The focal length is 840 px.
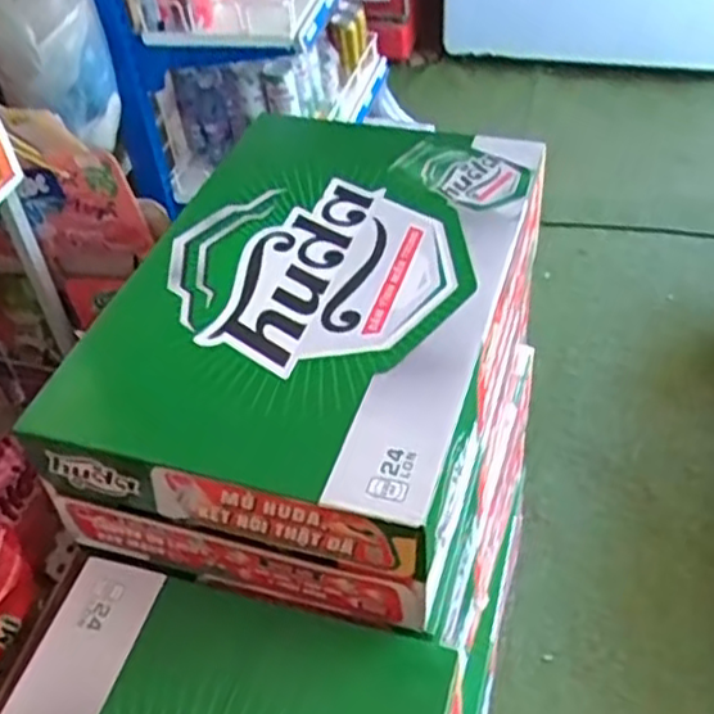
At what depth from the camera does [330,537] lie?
1.615ft

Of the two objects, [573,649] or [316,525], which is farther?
[573,649]

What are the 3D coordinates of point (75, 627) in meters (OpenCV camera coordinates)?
(-0.187, 0.179, 0.558)

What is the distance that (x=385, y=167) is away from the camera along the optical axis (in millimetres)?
706

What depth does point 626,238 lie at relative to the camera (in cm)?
211.1

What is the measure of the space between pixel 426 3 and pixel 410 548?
7.623 feet

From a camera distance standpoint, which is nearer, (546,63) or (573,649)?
(573,649)

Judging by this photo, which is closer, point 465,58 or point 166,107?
point 166,107

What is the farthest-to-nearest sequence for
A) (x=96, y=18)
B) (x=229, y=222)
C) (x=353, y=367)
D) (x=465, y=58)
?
(x=465, y=58) → (x=96, y=18) → (x=229, y=222) → (x=353, y=367)

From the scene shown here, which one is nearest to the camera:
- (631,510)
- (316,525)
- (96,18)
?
(316,525)

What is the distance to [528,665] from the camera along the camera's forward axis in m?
1.484

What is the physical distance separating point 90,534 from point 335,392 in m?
0.207

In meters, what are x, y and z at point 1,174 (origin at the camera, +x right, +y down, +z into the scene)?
(-0.258, -0.133, 0.610)

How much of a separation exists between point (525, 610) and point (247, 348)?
3.785ft

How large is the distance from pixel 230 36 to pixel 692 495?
4.023 ft

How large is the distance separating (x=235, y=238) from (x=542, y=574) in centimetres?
115.3

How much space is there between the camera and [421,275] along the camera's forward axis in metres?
0.602

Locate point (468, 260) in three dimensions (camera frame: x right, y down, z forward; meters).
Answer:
(0.080, -0.070, 0.602)

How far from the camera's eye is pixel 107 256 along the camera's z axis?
0.722 m

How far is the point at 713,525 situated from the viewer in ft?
5.425

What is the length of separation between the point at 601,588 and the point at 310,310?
3.953 feet

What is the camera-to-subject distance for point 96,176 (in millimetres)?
644

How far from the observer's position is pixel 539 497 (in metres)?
1.679
